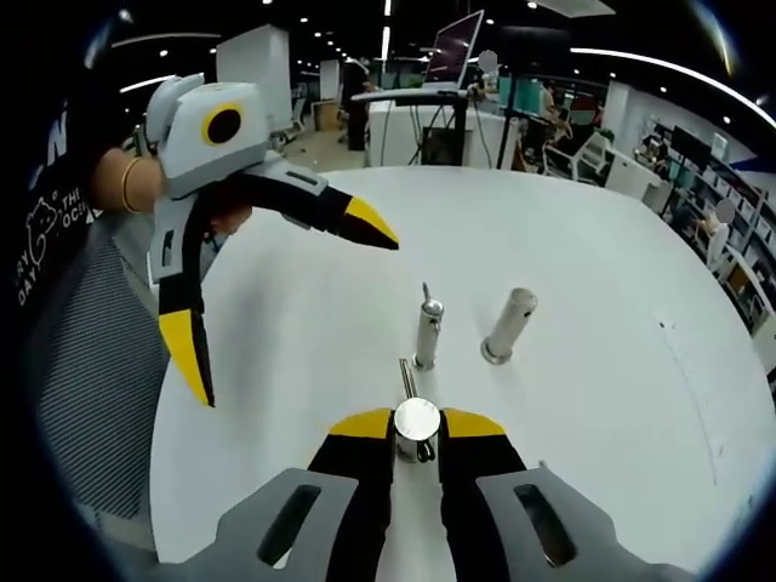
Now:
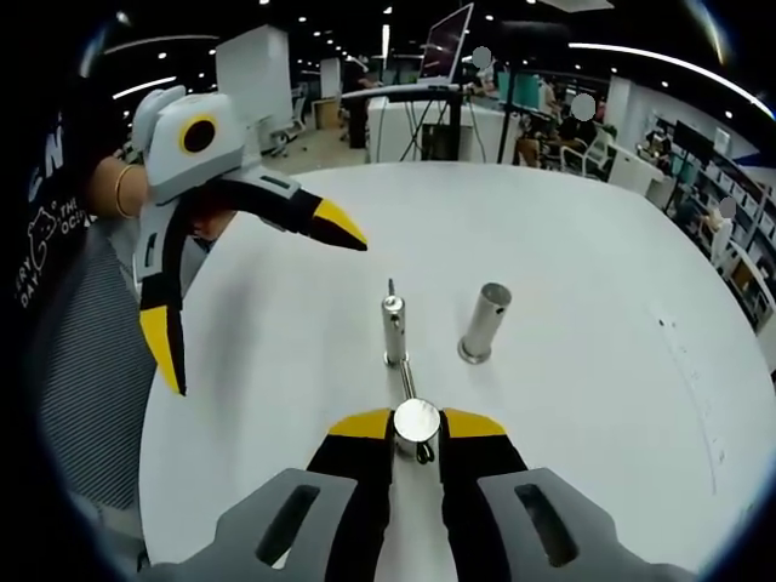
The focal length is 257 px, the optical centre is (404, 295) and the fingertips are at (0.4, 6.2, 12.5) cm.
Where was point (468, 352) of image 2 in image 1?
[491, 353]
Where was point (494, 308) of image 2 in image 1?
[522, 312]
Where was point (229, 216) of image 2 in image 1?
[247, 213]
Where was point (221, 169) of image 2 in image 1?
[244, 163]
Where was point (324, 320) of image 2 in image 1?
[347, 322]
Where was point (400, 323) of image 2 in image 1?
[438, 326]
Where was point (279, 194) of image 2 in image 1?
[307, 191]
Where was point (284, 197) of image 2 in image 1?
[312, 193]
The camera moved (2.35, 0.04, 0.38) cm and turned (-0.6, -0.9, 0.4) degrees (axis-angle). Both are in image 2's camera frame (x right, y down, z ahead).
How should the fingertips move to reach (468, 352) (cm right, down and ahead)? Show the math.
Same point in image 1: (491, 353)
Lens distortion: too large to triangulate
Estimated depth ≈ 18.4 cm
Right of the camera ≈ 4.8 cm
Down from the camera ≈ 4.2 cm
From the fingertips = (right, down, depth) − fingertips = (4.8, 4.2, 18.4) − (0.4, 6.2, 12.5) = (4.4, -2.0, 5.9) cm
If I closed now, would that point be between the fingertips? no
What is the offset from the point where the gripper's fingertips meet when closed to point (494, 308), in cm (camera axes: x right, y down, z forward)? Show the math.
Same point in image 1: (522, 312)
Lens distortion: too large to triangulate
Estimated depth ≈ 14.4 cm
Right of the camera ≈ 5.3 cm
Down from the camera ≈ 0.8 cm
From the fingertips = (right, down, depth) − fingertips = (5.3, 0.8, 14.4) − (0.4, 6.2, 12.5) = (4.9, -5.4, 1.9) cm
If I closed now, would that point be between the fingertips? no
